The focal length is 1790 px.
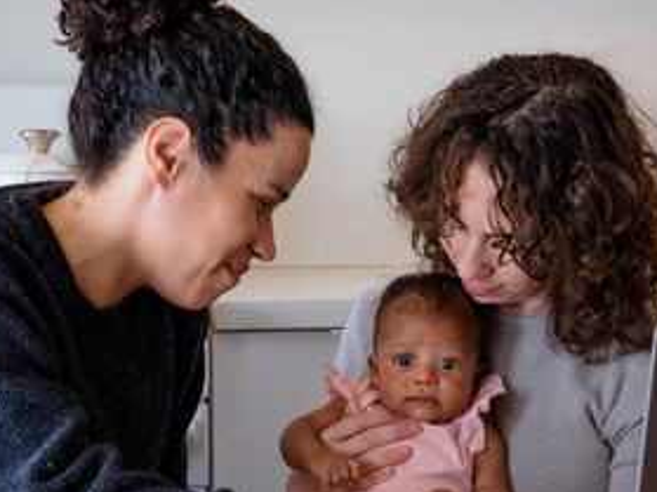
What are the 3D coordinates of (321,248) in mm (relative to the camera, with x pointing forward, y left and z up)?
(3124, 12, -4)

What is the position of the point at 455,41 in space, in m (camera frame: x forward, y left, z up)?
(3.14, -0.22, 0.36)

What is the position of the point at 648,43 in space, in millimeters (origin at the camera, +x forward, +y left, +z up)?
(3198, -569, 360)

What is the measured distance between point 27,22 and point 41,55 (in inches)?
2.3

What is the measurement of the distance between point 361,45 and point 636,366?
1.26m

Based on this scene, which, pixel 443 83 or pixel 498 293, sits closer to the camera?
pixel 498 293

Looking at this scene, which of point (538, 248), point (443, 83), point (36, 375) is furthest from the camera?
point (443, 83)

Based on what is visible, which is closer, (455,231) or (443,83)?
(455,231)

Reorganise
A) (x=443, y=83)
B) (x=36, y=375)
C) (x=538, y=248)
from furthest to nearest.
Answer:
1. (x=443, y=83)
2. (x=538, y=248)
3. (x=36, y=375)

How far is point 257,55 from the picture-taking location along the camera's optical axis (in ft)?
5.13

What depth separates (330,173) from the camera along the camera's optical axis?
10.3ft

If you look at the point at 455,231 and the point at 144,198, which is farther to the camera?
the point at 455,231

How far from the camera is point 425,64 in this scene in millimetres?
3131

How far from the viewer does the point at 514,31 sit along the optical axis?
10.3ft

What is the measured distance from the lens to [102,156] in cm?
163

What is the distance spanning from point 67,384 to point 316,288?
1185 millimetres

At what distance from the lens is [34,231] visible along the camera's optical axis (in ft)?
5.25

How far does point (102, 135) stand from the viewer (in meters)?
1.62

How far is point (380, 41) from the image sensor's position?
123 inches

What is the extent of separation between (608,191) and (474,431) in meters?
0.30

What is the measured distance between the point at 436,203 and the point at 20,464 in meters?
0.70

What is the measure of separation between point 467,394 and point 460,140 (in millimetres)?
285

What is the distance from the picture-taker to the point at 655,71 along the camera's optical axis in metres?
3.20
